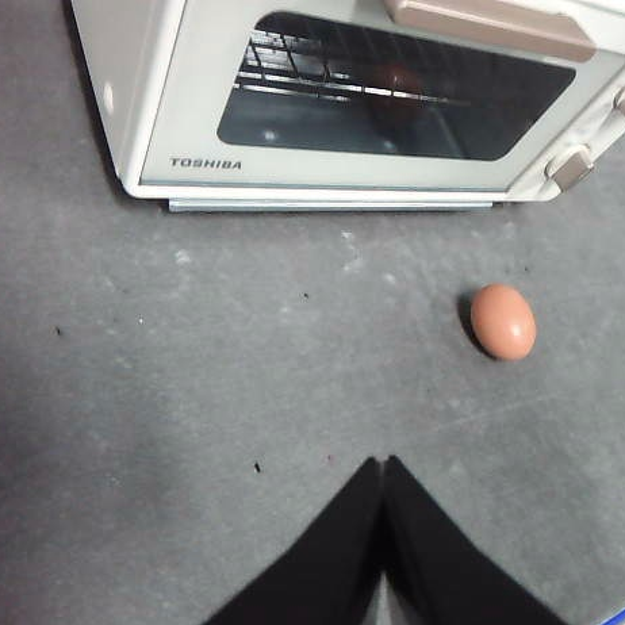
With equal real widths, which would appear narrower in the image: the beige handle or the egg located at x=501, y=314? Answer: the egg
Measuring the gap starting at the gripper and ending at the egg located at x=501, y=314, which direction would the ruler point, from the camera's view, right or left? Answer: right
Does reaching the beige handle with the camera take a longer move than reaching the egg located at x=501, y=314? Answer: no
